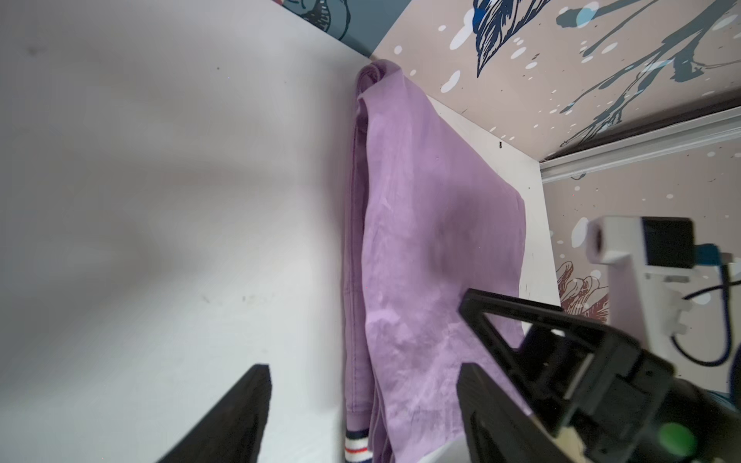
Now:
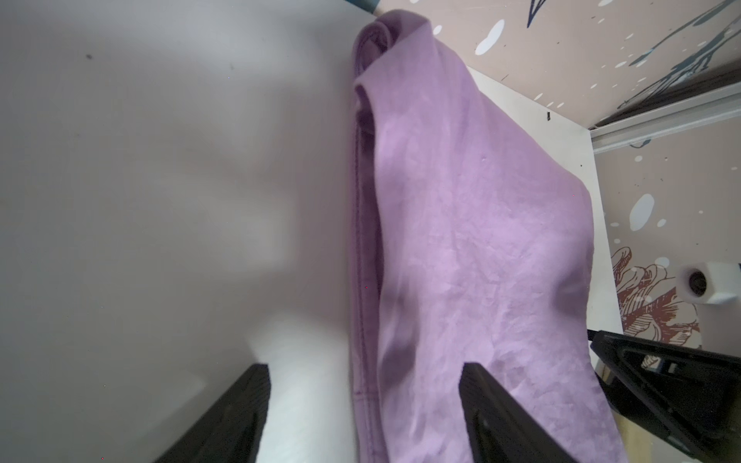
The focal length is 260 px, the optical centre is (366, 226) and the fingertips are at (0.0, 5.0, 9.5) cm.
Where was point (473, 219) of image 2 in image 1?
[427, 197]
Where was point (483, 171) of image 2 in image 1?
[436, 167]
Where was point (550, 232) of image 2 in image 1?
[489, 227]
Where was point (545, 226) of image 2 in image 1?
[485, 221]
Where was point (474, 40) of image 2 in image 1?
[439, 82]
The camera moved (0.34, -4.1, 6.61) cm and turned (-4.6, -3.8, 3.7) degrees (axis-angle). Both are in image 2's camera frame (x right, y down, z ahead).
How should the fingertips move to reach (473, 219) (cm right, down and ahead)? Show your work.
Same point in image 1: (427, 197)
Lens distortion: small
Without the rotation = (427, 197) rotated by (4.6, 3.8, -3.7) degrees = (444, 170)
Shift in y = 170 - 219 = -49 px
Pixels from centre = 170 - 226 = -56 px
Depth = (focal length × move down - pixels from centre × move ahead) / shift = (260 × (-4.1) - (-56) × 6.61) / (-49) = (-1066 - (-370.16)) / (-49) = -695.84 / (-49) = 14.2 cm
Right of the camera = (x - centre x) × depth / focal length = (473 - 366) × 14.2 / 260 = 5.8 cm
Down from the camera = (y - centre y) × depth / focal length = (219 - 226) × 14.2 / 260 = -0.4 cm
From the fingertips = (right, down, depth) - fingertips = (5.8, -0.4, 14.2) - (0.0, 5.0, 9.5) = (5.8, -5.4, 4.7) cm
Between the fingers? no
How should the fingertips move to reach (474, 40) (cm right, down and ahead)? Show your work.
Same point in image 1: (439, 82)
Lens distortion: small
Without the rotation = (439, 82) rotated by (4.6, 3.8, -3.7) degrees = (451, 45)
Shift in x = 451 - 474 = -23 px
Pixels from centre = 451 - 366 = 85 px
Depth = (focal length × move right - pixels from centre × move ahead) / shift = (260 × 0.34 - 85 × 6.61) / (-23) = (88.4 - 561.85) / (-23) = -473.45 / (-23) = 20.6 cm
Right of the camera ≈ 8.6 cm
Down from the camera ≈ -13.9 cm
From the fingertips = (right, down, depth) - fingertips = (8.6, -13.9, 20.6) - (0.0, 5.0, 9.5) = (8.6, -18.9, 11.1) cm
Between the fingers? no
